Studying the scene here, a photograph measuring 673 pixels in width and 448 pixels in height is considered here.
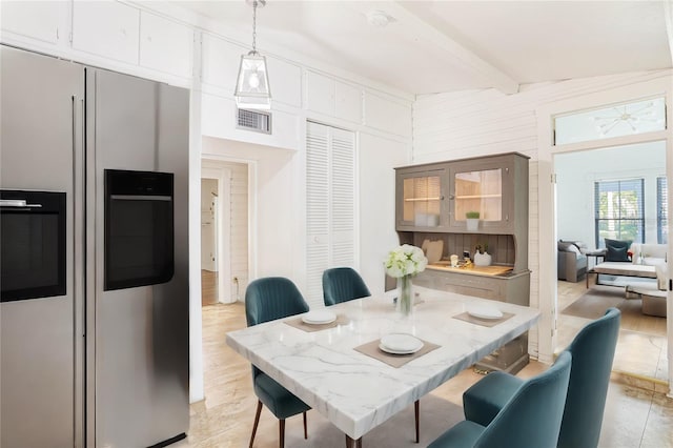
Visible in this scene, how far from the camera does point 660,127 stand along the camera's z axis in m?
2.81

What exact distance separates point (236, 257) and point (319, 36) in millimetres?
3654

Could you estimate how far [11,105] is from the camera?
1.62 metres

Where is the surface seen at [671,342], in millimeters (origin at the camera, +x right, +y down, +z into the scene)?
(2640, 933, 2783)

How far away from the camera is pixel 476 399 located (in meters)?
1.69

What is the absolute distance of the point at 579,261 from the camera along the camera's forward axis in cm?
705

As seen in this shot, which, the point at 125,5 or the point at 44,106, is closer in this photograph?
the point at 44,106

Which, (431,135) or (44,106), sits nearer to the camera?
(44,106)

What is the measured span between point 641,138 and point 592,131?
1.19 ft

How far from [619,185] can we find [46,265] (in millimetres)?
9132

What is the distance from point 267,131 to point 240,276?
3.15 m

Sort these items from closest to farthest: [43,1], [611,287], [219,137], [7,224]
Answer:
1. [7,224]
2. [43,1]
3. [219,137]
4. [611,287]

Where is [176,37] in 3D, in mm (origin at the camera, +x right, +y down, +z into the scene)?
(-1144, -1331, 2518)

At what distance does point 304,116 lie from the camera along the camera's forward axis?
131 inches

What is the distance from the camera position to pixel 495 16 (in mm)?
2301

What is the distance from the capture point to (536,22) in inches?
91.6

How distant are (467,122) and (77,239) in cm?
366

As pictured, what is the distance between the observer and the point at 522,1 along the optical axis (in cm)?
212

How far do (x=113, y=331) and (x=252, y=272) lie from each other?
211 cm

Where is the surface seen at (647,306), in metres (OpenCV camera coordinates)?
(4.10, 1.09, 4.66)

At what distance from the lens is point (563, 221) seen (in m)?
8.23

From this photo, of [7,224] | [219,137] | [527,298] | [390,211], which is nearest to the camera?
[7,224]

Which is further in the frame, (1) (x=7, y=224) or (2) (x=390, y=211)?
(2) (x=390, y=211)
